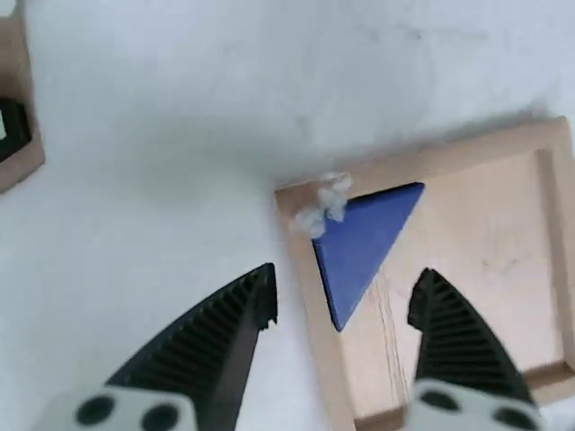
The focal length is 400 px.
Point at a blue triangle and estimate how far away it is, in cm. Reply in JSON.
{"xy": [368, 236], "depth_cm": 15.9}
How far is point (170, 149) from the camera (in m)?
0.145
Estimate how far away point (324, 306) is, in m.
0.162
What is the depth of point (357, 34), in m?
0.149
